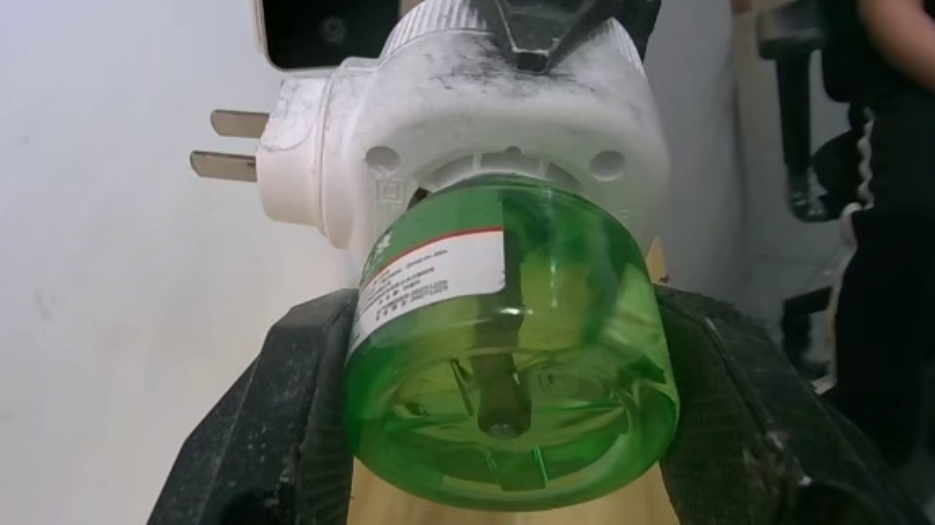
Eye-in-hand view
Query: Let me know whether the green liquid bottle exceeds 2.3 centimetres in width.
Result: yes
